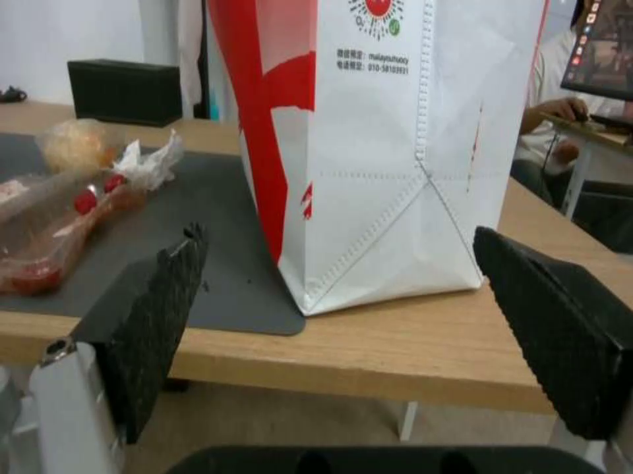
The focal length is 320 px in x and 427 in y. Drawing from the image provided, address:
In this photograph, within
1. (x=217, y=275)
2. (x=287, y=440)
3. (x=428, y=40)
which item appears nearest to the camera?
(x=428, y=40)

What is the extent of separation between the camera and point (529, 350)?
0.09 meters

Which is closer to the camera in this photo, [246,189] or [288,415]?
[246,189]

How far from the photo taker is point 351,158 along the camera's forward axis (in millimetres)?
245

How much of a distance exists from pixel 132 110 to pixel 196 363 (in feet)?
2.10

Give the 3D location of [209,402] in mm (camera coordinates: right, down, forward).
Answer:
(-379, 437, 1123)

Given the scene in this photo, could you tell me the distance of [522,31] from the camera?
0.26 metres

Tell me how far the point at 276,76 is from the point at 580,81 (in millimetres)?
1359

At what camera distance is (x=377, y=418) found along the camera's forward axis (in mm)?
1164

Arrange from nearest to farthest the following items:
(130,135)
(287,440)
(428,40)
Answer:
(428,40), (130,135), (287,440)

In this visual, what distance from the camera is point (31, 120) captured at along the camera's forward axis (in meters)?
0.70

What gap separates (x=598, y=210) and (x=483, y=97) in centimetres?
142.3

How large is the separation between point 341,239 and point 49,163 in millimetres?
433

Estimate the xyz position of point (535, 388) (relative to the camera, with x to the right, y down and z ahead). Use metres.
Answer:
(0.171, 0.088, 0.247)

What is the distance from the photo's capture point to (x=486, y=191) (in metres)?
0.29

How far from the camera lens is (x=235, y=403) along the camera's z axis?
44.58 inches

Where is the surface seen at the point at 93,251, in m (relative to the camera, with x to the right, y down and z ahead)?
(-0.227, 0.011, 0.323)

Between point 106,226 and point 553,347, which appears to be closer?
point 553,347

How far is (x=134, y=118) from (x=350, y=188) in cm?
66.5

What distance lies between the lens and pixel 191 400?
1118 mm

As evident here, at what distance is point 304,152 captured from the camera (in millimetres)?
241

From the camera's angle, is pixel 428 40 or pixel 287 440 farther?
pixel 287 440

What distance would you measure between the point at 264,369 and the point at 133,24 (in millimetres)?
830
